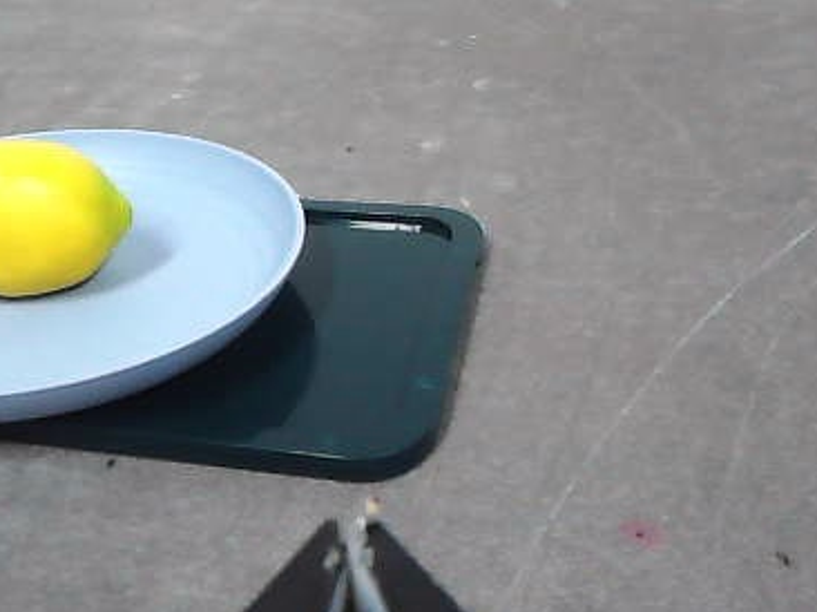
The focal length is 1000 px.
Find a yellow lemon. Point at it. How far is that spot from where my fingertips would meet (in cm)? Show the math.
Where the fingertips would meet: pixel (358, 594), depth ~ 12.3 cm
Yellow lemon: pixel (7, 215), depth ~ 34.1 cm
Ahead = object depth - fingertip depth = 34.1 - 12.3 = 21.8 cm
Right of the fingertips ~ -11.7 cm
Down from the fingertips ~ -7.6 cm
Total distance = sqrt(ahead**2 + right**2 + down**2) = sqrt(21.8**2 + (-11.7)**2 + (-7.6)**2) = 25.9 cm
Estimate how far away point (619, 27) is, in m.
0.623
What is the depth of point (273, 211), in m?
0.386
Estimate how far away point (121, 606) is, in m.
0.266
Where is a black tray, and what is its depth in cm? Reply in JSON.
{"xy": [335, 387], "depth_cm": 33.1}
